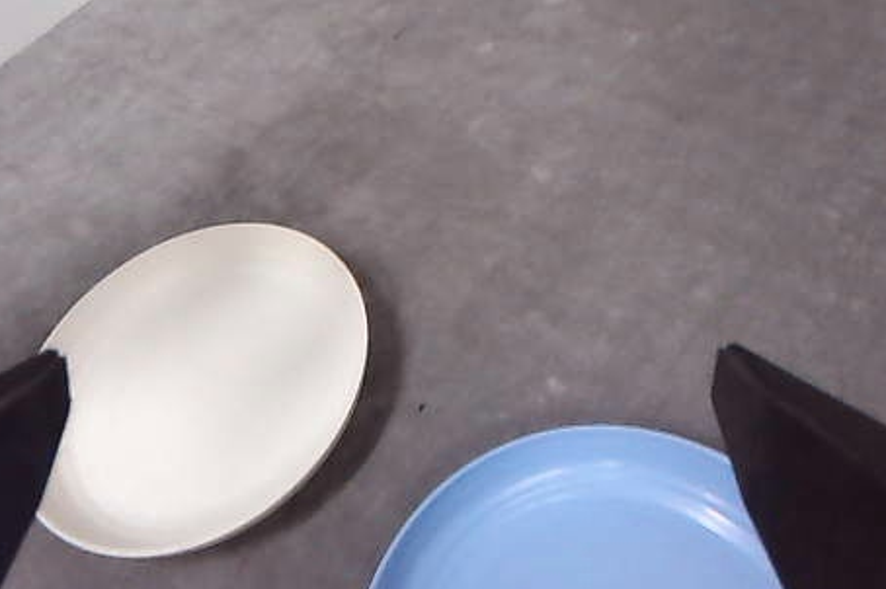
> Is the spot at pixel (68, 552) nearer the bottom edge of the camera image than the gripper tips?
yes
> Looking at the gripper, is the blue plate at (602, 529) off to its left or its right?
right
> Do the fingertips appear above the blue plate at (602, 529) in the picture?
yes
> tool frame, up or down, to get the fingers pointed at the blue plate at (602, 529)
down
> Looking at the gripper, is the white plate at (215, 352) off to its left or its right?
left
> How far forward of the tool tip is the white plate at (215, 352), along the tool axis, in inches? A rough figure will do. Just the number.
13
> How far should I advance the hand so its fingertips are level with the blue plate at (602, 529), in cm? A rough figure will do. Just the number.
19
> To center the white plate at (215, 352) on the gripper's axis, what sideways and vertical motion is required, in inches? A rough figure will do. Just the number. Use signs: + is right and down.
(-4, 8)
